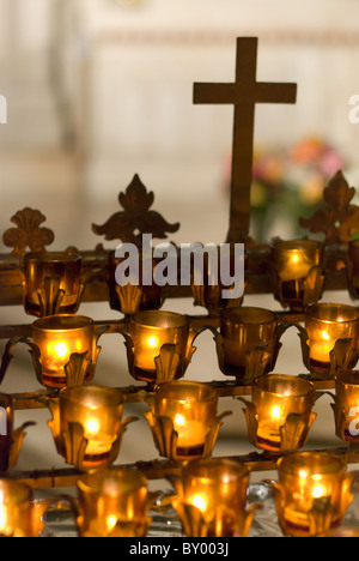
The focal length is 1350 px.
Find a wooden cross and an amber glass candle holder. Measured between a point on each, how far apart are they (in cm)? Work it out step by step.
Wooden cross: pixel (244, 126), depth ≈ 158.8 cm
Amber glass candle holder: pixel (87, 424), depth ≈ 122.2 cm
Difference in the image plane ≈ 35.1 cm
Depth difference = 158.8 − 122.2 = 36.6 cm
Distance = √(difference in the image plane² + depth difference²) = √(35.1² + 36.6²) = 50.7 cm
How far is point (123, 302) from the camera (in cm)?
143.5
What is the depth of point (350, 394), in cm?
128.4
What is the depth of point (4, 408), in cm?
121.5
